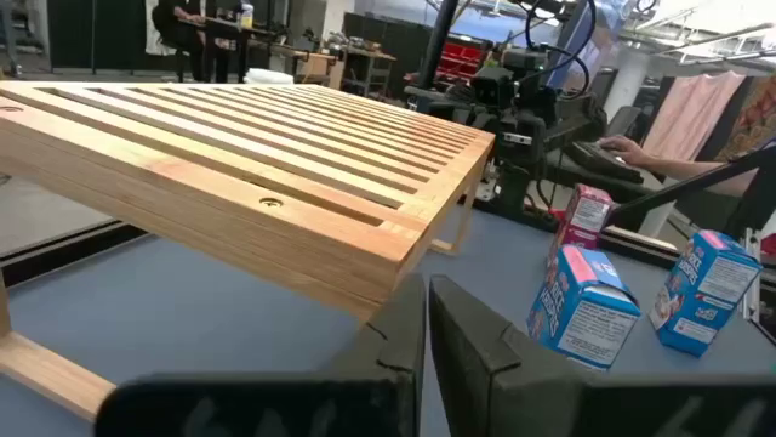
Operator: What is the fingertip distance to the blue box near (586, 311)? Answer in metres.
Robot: 0.183 m
